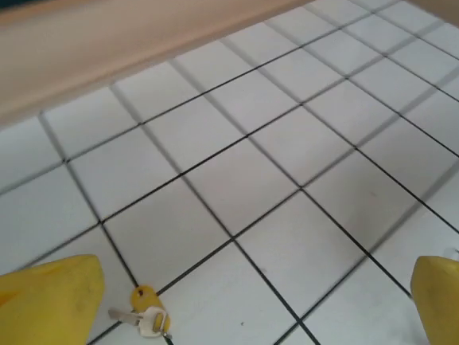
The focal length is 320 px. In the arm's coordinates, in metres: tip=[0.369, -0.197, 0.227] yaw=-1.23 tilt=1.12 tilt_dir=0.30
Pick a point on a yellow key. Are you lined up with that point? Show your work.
Yellow key: at (147, 313)
Where the gripper would land if it went straight down: below the picture
Offset right in the picture ≈ -0.081 m
Offset up in the picture ≈ 0.028 m
Picture right, in the arm's axes = (cos(yaw), sin(yaw)) = (cos(-1.23), sin(-1.23)) = (0.334, -0.942)
Picture up, in the arm's axes = (-sin(yaw), cos(yaw)) = (0.942, 0.334)
Move = offset right × picture right + offset up × picture up = -0.081 × (0.334, -0.942) + 0.028 × (0.942, 0.334) = (-0.001, 0.086) m
Target = tip + move = (0.369, -0.197) + (-0.001, 0.086) = (0.368, -0.111) m
Length of the move = √((-0.001)² + 0.086²) = 0.086 m
Lined up (within 0.02 m)? 0.086 ≥ 0.02, so no
